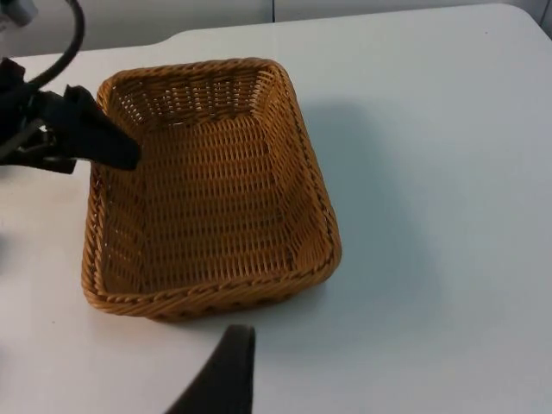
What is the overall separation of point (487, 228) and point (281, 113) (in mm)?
229

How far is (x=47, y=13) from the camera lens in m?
0.74

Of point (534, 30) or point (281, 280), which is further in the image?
point (534, 30)

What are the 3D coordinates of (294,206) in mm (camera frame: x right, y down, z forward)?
(18, -15, 489)

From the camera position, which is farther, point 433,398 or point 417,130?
point 417,130

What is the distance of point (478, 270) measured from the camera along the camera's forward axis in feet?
1.53

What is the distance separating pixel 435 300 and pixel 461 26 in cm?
45.2

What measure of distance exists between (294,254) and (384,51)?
1.169ft

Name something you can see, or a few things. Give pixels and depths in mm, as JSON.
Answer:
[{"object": "whole basket", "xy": [208, 191], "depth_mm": 531}]

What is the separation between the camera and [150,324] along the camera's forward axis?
17.33 inches

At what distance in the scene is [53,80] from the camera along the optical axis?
674 mm

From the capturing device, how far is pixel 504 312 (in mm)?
438

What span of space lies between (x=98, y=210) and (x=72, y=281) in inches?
3.14

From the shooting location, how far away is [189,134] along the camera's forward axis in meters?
0.59

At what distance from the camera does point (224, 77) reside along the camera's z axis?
1.860ft

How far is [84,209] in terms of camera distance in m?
0.53

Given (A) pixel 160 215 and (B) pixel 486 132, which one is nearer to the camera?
(A) pixel 160 215

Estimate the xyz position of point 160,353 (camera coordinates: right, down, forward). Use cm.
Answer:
(-9.1, 10.5, 42.3)
